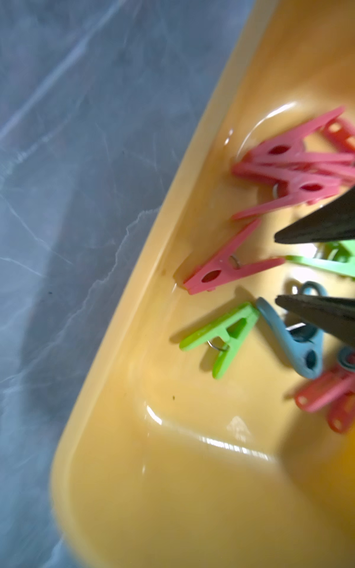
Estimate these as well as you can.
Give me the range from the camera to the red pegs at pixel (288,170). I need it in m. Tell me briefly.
Approximately 0.110 m.
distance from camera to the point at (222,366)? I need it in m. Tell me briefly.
I'd estimate 0.121 m.
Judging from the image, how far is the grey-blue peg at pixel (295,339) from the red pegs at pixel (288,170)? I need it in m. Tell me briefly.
It comes to 0.098 m.
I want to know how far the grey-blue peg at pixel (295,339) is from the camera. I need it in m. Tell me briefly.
Approximately 0.120 m.
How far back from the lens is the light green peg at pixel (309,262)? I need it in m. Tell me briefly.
Roughly 0.123 m.
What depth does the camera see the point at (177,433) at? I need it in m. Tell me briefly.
The point at (177,433) sits about 0.124 m away.
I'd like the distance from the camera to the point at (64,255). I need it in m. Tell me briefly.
I'd say 0.125 m.
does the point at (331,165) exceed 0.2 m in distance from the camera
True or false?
false
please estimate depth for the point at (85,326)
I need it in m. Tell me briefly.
It's 0.129 m away.
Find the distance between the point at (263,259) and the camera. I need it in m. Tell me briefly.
0.122 m, roughly.
